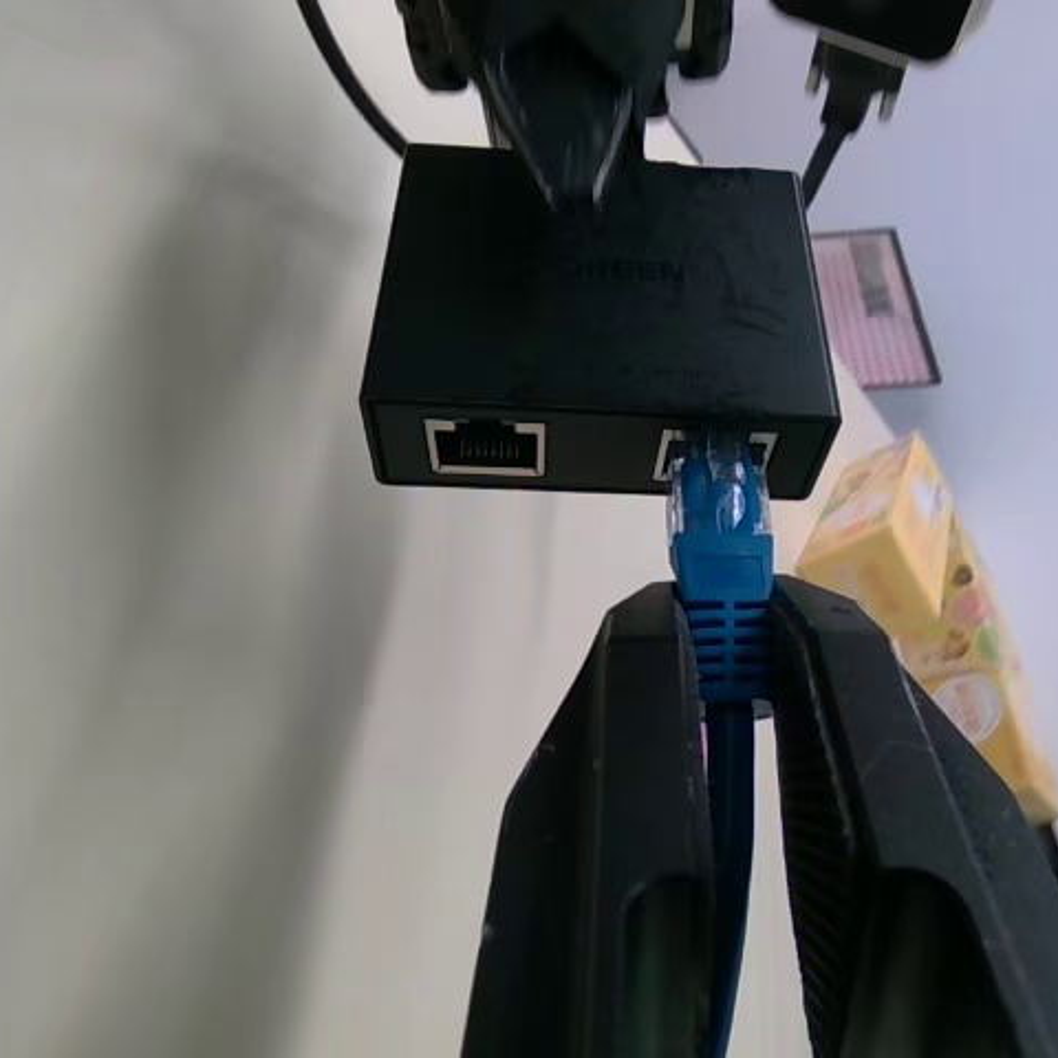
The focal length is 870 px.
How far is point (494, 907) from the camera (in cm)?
6.2
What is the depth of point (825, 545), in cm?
49.4
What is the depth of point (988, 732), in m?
0.510
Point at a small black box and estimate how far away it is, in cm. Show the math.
Location: (549, 347)
Edges: (378, 313), (823, 330)
Size in the image = √((823 − 378)² + (330 − 313)²) = 445 px
True size ≈ 6.3 cm
Distance from the camera = focal length × true size ÷ size in the image = 870 × 6.3 ÷ 445 = 12.3 cm
